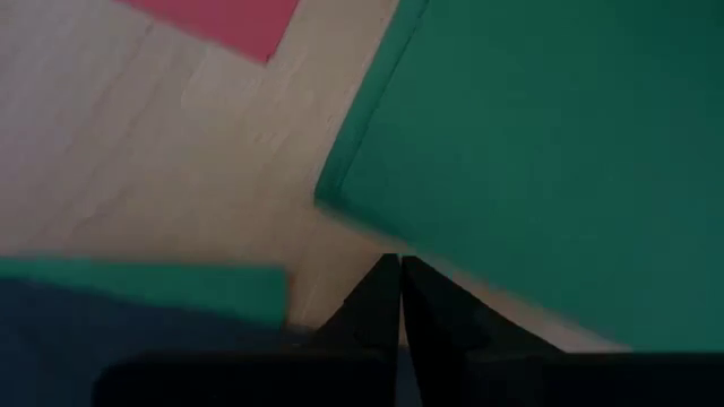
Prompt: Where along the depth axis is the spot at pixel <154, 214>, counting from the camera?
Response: 10.8cm

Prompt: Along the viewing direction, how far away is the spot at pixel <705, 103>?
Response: 13.2cm

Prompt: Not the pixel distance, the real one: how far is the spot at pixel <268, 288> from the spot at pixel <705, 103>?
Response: 16.6cm

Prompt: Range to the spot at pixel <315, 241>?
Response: 11.3cm

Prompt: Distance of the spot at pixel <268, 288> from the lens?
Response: 11.1cm

